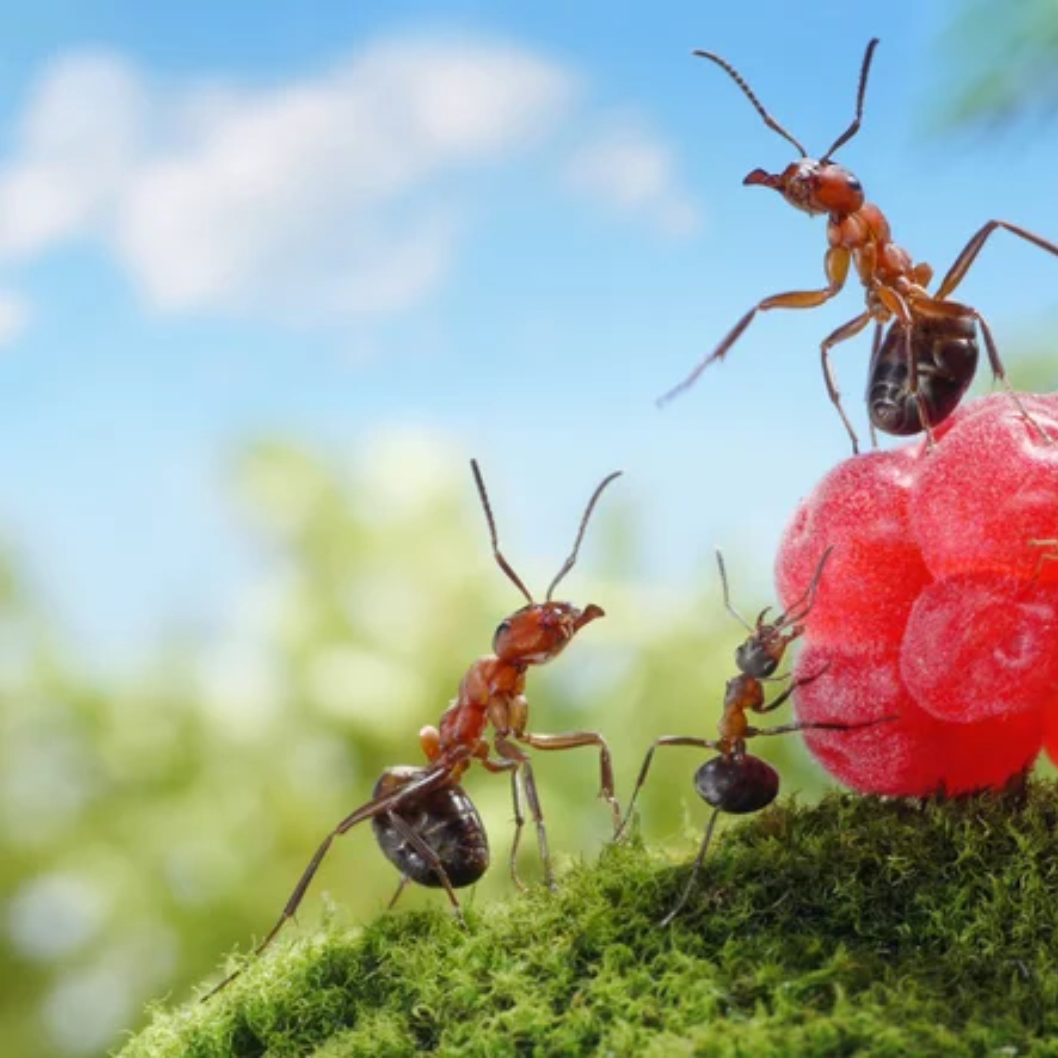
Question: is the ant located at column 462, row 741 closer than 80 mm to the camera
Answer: yep

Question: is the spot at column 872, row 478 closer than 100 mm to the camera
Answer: yep

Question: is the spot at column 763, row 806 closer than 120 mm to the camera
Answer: yep

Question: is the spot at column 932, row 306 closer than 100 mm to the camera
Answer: yep

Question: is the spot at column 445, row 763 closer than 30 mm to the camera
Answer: nope

